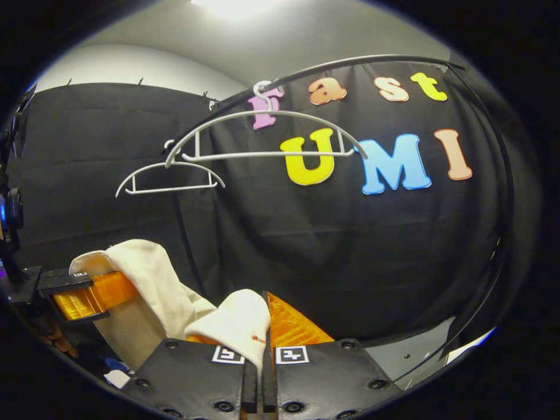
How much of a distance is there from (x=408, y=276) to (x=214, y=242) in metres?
1.134

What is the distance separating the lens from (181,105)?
96.5 cm

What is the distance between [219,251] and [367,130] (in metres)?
1.196

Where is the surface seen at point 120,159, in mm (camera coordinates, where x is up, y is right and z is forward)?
(297, -778, 638)

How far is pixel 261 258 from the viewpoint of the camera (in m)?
1.031

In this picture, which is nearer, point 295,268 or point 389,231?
point 389,231

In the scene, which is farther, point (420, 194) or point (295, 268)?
point (295, 268)

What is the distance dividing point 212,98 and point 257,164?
870mm

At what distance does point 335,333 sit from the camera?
833 mm

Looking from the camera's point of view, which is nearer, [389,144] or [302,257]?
[389,144]

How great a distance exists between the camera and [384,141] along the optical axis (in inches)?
29.11

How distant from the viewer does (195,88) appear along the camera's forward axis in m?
1.632

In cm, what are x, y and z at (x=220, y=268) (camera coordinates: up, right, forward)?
(-43.7, -38.5, 113.2)

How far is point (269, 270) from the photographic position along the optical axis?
3.305 ft

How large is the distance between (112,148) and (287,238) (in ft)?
3.528

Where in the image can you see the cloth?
[149, 286]

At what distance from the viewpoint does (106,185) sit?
0.582m

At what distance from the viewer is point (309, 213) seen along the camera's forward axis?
0.918 metres
